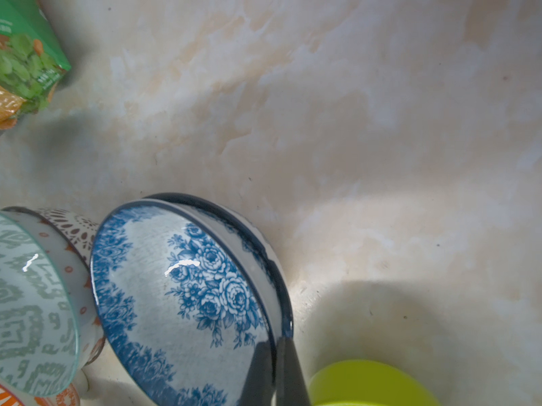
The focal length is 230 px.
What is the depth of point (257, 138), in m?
0.149
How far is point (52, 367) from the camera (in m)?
0.158
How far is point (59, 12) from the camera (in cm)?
17.2
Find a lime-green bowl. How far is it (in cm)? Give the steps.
Position in the image: (355, 382)
Edge pixels: (310, 382), (419, 382)
Span in the image = 419 − 310 = 109 px
True span ≈ 6.5 cm
Distance = focal length × true span / span in the image = 230 × 6.5 / 109 = 13.7 cm
